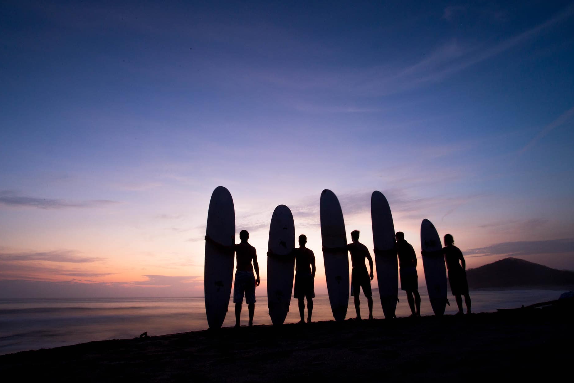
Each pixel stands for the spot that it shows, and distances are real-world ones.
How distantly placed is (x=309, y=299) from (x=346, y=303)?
50.0 inches

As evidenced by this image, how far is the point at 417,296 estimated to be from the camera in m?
6.43

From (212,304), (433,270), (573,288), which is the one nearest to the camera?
(212,304)

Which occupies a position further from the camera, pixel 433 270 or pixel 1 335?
pixel 1 335

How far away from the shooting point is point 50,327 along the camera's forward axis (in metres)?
12.2

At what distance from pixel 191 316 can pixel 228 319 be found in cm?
285

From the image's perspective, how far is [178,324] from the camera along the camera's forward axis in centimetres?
1241

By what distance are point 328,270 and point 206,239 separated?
8.77 feet

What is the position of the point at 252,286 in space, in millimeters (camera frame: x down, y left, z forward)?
(1600, 582, 5706)

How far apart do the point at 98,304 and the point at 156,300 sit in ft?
50.8

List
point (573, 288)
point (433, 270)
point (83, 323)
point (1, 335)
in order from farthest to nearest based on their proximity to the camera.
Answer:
point (573, 288) > point (83, 323) > point (1, 335) > point (433, 270)

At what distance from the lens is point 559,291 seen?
29.2 m

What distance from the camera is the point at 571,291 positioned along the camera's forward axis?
245 inches

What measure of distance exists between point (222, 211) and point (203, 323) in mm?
7879

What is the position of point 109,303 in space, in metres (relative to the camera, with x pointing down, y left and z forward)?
(12.84, 20.31, 38.78)

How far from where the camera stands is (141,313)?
19029mm

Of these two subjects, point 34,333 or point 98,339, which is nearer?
point 98,339

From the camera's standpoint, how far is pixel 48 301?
4884 cm

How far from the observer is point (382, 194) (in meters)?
8.17

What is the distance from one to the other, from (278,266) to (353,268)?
1.69 metres

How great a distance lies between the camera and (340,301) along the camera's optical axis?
711cm

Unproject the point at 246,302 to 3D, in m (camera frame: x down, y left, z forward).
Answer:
(1.80, 0.66, 5.53)

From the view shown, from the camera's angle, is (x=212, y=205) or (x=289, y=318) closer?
(x=212, y=205)
